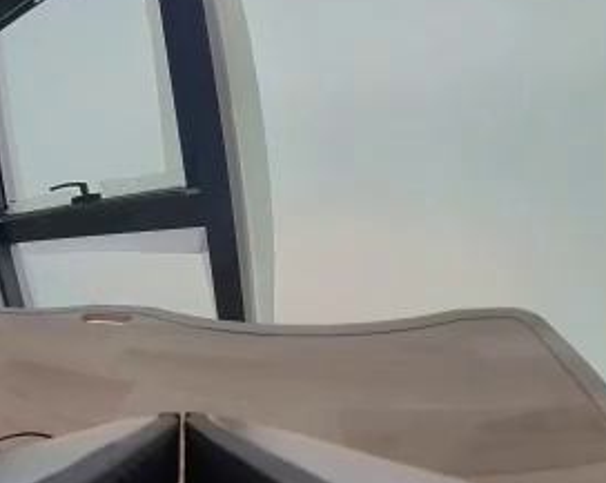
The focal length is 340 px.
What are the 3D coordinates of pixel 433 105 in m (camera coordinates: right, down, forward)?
(0.311, -0.306, 0.780)

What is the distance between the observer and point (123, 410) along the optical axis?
0.290 meters

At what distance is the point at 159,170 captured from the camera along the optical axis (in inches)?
34.17

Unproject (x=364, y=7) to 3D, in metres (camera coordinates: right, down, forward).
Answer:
(0.174, -0.539, 0.737)

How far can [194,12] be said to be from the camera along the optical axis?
2.184 feet

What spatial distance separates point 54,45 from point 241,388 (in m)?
1.130

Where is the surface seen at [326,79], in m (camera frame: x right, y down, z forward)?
(0.070, -0.381, 0.783)

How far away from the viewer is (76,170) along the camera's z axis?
880 millimetres

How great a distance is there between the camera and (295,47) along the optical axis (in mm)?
769

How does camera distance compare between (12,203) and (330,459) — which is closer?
(330,459)

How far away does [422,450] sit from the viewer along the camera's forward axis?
266 mm

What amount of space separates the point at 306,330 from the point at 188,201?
1.632 feet

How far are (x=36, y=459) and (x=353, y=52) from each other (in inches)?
34.83

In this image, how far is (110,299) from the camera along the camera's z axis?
37.87 inches

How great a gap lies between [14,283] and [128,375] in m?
1.050

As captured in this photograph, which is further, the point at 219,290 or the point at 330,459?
the point at 219,290

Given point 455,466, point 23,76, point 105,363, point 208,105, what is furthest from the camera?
point 23,76

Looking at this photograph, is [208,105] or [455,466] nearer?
[455,466]

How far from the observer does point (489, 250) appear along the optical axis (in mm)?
844

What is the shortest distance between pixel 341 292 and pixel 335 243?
13.1 cm

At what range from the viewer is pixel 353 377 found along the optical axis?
368 millimetres

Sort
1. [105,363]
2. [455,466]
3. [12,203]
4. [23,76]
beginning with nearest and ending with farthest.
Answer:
1. [455,466]
2. [105,363]
3. [23,76]
4. [12,203]

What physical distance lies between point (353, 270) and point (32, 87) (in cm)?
115.9
